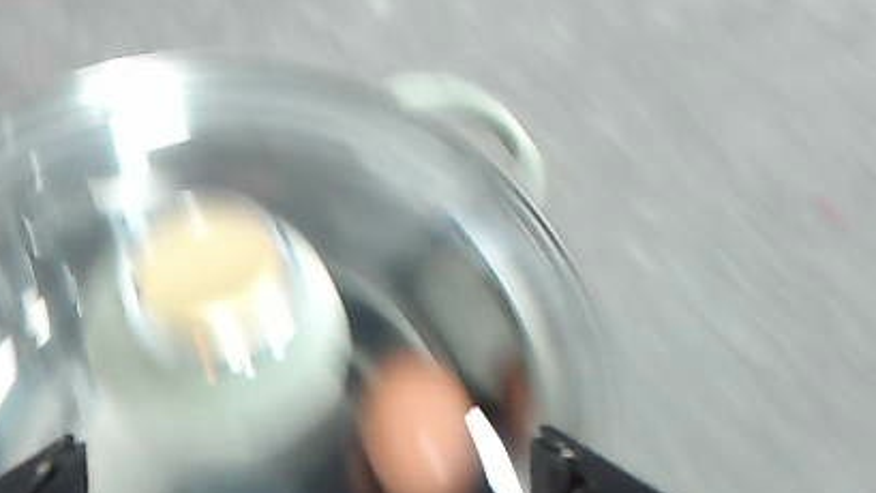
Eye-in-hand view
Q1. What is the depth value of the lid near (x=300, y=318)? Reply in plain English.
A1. It's roughly 26.1 centimetres from the lens.

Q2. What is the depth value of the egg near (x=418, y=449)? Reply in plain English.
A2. It's roughly 33.9 centimetres from the lens.

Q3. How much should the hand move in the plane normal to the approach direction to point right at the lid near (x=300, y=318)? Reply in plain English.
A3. The gripper should go 0.2 centimetres to the left and 3.2 centimetres down.

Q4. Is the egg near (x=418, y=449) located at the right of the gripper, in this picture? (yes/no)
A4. Yes

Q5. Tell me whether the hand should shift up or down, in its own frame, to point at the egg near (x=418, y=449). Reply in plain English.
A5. It's down.

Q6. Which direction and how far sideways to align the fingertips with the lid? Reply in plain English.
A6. Approximately 0.2 centimetres to the left.

